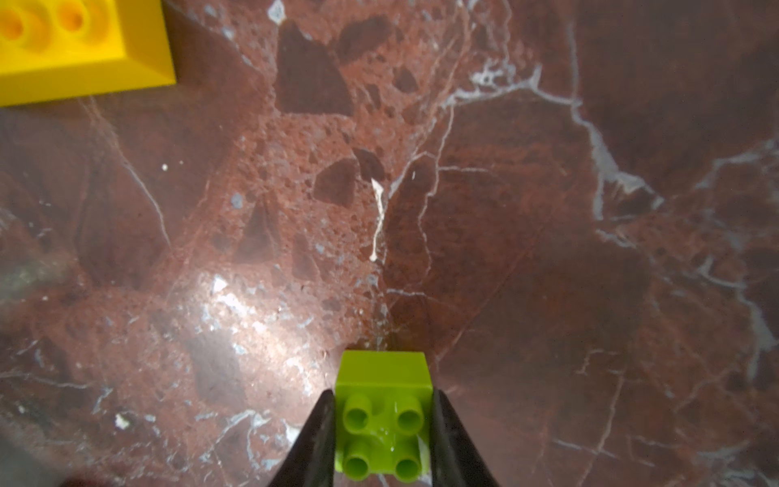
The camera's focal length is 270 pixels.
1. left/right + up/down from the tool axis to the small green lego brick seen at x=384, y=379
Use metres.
0.001m right, then 0.013m up
